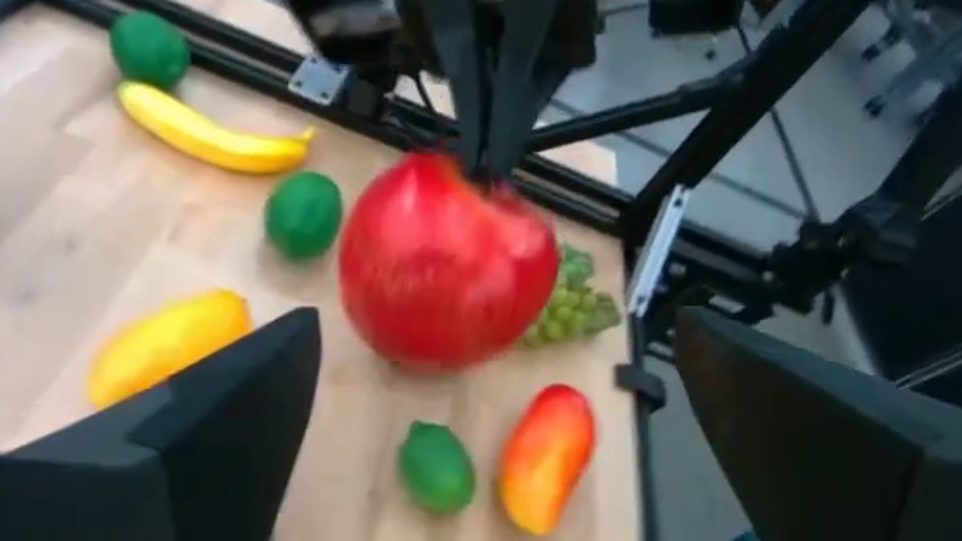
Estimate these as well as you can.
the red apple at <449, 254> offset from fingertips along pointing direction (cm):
6.3
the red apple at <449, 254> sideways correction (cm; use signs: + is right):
-0.9
